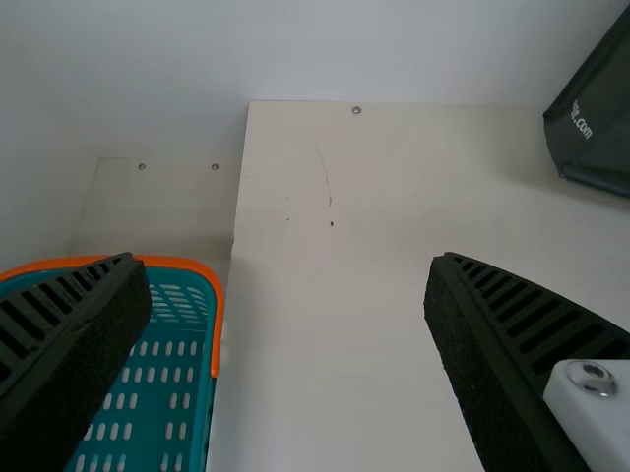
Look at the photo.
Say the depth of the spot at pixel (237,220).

51.3cm

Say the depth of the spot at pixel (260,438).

39.2cm

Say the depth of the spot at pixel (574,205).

53.1cm

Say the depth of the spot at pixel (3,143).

52.0cm

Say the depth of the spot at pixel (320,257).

49.0cm

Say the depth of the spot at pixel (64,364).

7.3cm

